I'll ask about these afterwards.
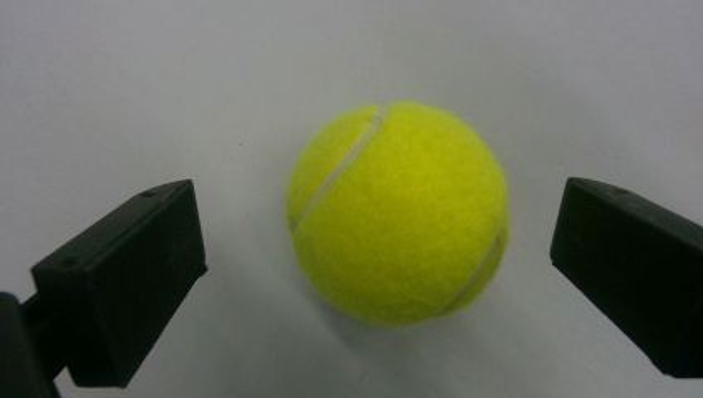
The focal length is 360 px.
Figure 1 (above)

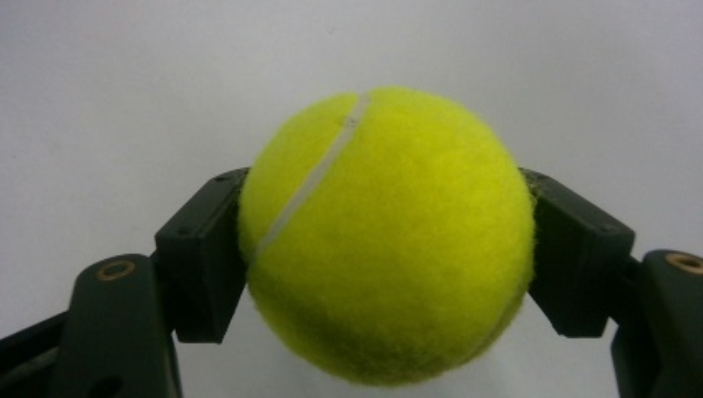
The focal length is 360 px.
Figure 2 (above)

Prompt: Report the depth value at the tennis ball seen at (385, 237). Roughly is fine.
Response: 67 millimeters

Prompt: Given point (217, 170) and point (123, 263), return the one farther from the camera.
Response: Point (217, 170)

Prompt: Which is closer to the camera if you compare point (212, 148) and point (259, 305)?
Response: Point (259, 305)

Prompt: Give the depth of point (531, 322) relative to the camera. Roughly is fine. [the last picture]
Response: 168 millimeters

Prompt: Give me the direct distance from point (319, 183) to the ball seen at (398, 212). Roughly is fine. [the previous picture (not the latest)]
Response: 22 millimeters

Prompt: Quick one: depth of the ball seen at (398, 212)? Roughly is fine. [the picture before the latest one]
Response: 82 millimeters

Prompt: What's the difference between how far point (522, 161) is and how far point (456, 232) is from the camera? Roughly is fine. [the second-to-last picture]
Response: 66 millimeters

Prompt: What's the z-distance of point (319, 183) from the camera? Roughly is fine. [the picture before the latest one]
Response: 92 millimeters

